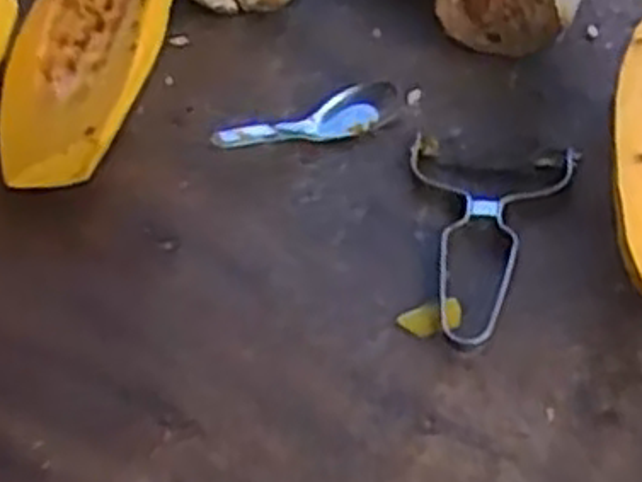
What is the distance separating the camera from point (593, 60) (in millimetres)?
738

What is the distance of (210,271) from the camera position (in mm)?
642

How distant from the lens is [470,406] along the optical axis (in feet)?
1.868

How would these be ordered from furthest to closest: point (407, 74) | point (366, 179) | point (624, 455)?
1. point (407, 74)
2. point (366, 179)
3. point (624, 455)

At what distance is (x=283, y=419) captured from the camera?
0.573 m

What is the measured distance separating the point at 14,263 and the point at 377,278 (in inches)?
8.53

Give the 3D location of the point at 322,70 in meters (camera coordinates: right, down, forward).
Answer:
(0.001, -0.118, 0.773)

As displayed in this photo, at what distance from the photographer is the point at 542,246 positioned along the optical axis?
627mm

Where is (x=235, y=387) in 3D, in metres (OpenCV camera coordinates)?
(-0.044, 0.076, 0.588)

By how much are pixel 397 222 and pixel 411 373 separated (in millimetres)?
108

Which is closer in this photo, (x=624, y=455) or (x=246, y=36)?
(x=624, y=455)

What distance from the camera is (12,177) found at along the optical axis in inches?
26.77

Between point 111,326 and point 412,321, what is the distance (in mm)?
167

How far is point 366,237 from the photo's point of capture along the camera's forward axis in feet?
2.133

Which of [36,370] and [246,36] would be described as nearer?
[36,370]

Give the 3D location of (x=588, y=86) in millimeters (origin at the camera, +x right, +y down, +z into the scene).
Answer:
(176, -102, 725)

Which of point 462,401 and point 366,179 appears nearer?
point 462,401

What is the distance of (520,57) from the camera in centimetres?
73.5

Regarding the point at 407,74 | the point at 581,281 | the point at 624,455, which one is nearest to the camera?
the point at 624,455

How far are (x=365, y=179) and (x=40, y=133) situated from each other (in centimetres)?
19.6

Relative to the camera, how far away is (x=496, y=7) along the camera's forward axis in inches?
27.87

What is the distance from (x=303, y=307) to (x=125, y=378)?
3.99 inches

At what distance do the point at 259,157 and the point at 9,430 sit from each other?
216 millimetres
